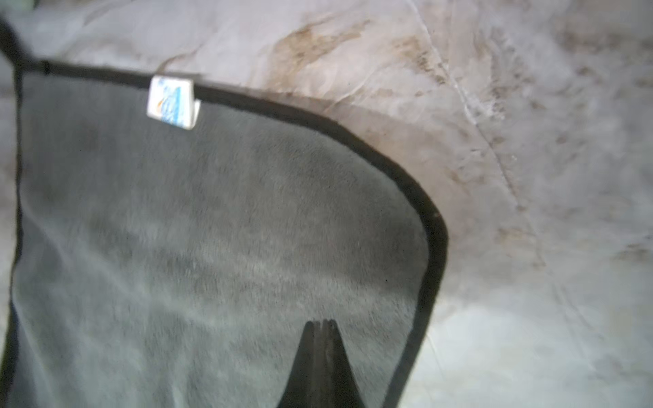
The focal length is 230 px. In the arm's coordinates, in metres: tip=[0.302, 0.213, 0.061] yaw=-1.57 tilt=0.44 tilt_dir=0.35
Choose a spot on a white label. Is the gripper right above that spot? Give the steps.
White label: pixel (173, 105)
Spot straight below the gripper: (334, 287)
Offset right in the image ≈ -0.100 m
Offset up in the image ≈ 0.104 m
Image right, in the arm's axes = (cos(yaw), sin(yaw)) = (cos(-1.57), sin(-1.57)) = (0.001, -1.000)
Image up, in the arm's axes = (-sin(yaw), cos(yaw)) = (1.000, 0.001)
Move = offset right × image right + offset up × image up = -0.100 × (0.001, -1.000) + 0.104 × (1.000, 0.001) = (0.104, 0.100) m
New position = tip + move = (0.302, 0.213) + (0.104, 0.100) = (0.406, 0.313) m
Length of the move = √(0.104² + 0.100²) = 0.144 m
Lined up (within 0.02 m)? 0.144 ≥ 0.02, so no
